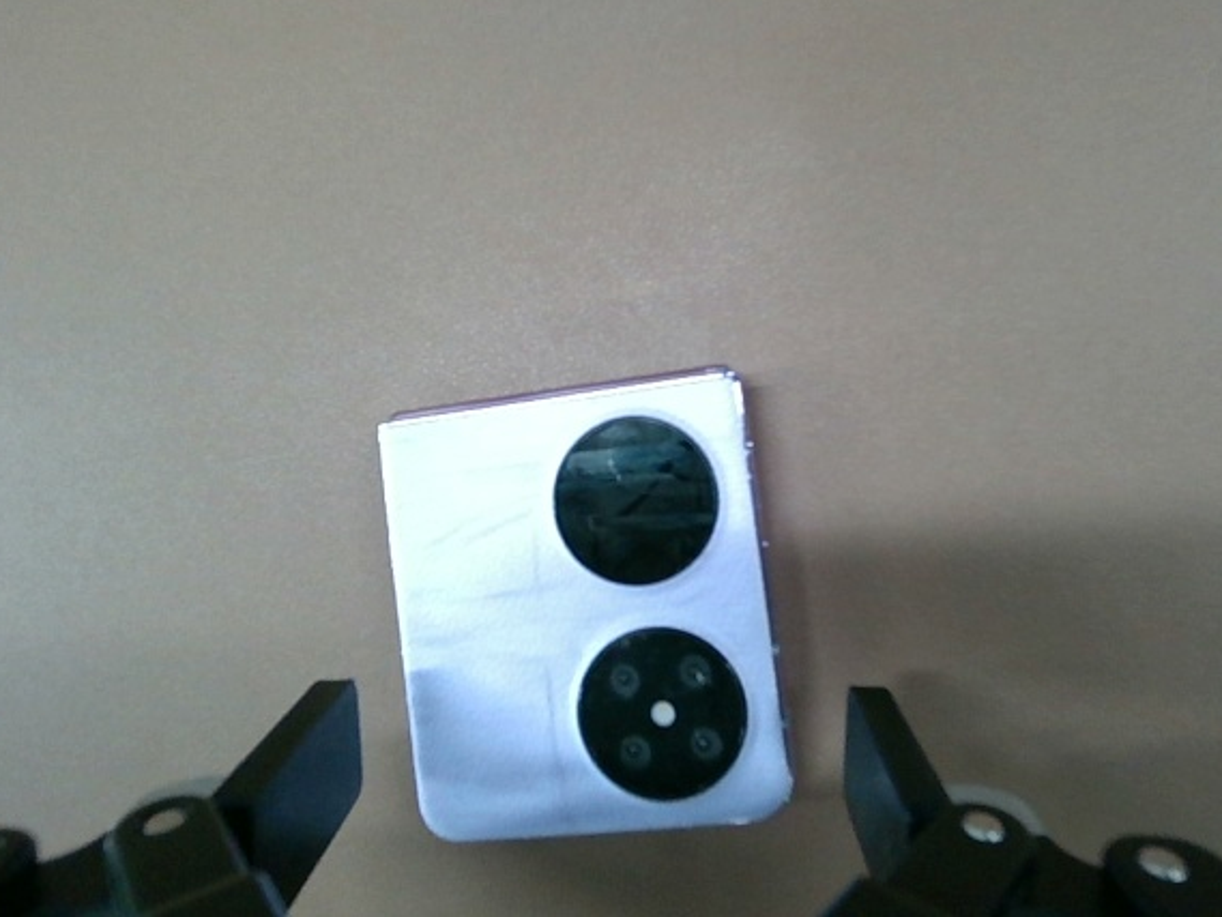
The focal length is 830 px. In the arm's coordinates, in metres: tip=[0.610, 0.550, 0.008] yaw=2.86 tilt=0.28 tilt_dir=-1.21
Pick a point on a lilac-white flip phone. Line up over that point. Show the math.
Lilac-white flip phone: pixel (589, 621)
Spot straight below the gripper: (610, 707)
Offset right in the picture ≈ -0.003 m
Offset up in the picture ≈ 0.017 m
Picture right, in the arm's axes = (cos(yaw), sin(yaw)) = (cos(2.86), sin(2.86)) = (-0.961, 0.278)
Picture up, in the arm's axes = (-sin(yaw), cos(yaw)) = (-0.278, -0.961)
Move = offset right × picture right + offset up × picture up = -0.003 × (-0.961, 0.278) + 0.017 × (-0.278, -0.961) = (-0.002, -0.017) m
Goal = tip + move = (0.610, 0.550) + (-0.002, -0.017) = (0.608, 0.533) m
Length of the move = √((-0.002)² + (-0.017)²) = 0.017 m
Lined up to begin with (within 0.02 m)? 0.017 < 0.02, so yes
